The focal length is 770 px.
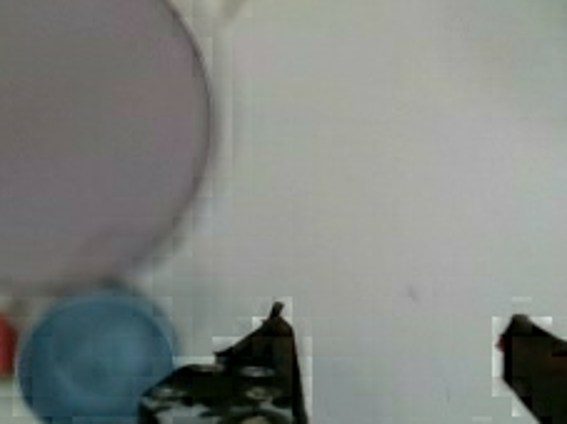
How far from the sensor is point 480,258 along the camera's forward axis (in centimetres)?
53.8

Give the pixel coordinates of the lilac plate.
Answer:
(23, 106)

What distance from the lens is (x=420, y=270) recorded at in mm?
536

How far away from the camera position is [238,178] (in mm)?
536

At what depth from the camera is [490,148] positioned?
542 mm

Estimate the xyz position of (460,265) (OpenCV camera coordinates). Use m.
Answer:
(0.122, 0.037, 0.537)

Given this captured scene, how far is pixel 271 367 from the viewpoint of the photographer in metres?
0.136

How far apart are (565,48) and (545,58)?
0.016m

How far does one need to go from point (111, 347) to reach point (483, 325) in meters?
0.254

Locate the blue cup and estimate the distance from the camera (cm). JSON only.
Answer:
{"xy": [93, 355], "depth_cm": 51.3}

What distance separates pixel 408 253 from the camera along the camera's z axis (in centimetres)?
53.7

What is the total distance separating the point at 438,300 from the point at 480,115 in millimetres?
132

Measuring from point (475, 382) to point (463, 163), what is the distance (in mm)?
151

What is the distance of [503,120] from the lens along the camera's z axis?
543 millimetres

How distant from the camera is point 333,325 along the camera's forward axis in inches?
21.01

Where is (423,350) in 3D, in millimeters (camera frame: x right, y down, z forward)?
(96, 95, 534)
